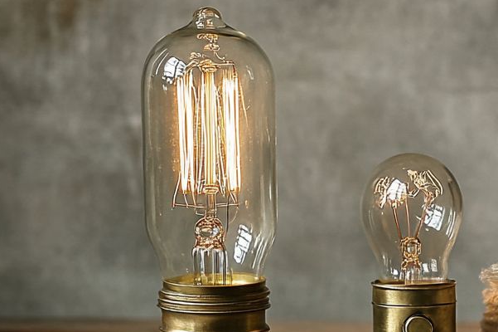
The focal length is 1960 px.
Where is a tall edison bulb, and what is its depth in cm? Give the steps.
Location: (209, 153)
Edge pixels: (205, 7), (213, 283)
Span in the image = sqrt((213 - 205)^2 + (283 - 7)^2) = 276 px
True span ≈ 15.3 cm
Distance from the camera = focal length * true span / span in the image = 1960 * 15.3 / 276 = 108.7 cm
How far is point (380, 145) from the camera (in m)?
1.435
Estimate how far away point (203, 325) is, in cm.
104.3
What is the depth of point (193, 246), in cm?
108.7
